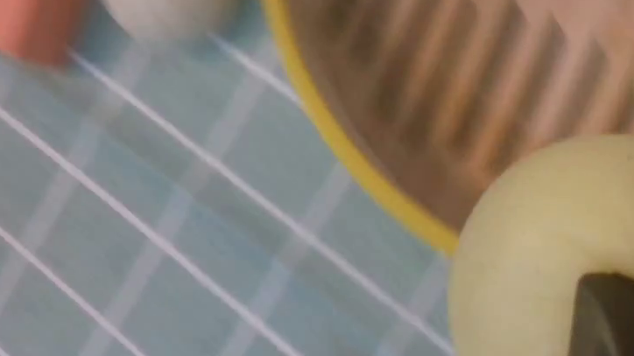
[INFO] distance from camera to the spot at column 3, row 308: 13.0 in
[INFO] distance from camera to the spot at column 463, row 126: 10.0 in
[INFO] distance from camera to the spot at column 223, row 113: 11.8 in
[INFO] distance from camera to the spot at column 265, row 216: 11.7 in
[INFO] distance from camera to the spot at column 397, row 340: 11.2 in
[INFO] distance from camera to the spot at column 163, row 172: 12.1 in
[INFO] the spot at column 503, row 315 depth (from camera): 4.9 in
